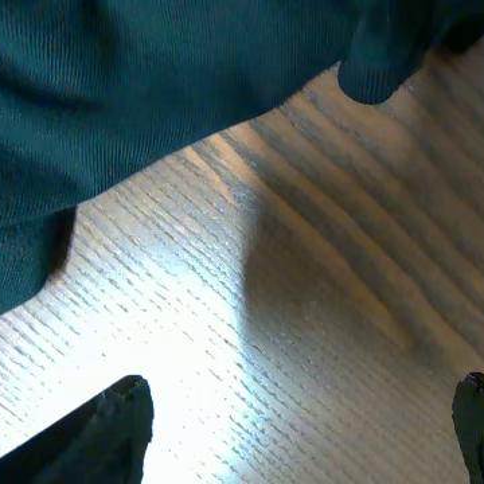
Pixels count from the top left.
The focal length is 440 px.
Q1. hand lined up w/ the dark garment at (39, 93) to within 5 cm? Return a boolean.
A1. False

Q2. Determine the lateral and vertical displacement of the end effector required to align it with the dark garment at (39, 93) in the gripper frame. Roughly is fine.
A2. Left 3 in, then up 2 in

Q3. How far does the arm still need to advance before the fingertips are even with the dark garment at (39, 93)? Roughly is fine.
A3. 2 in

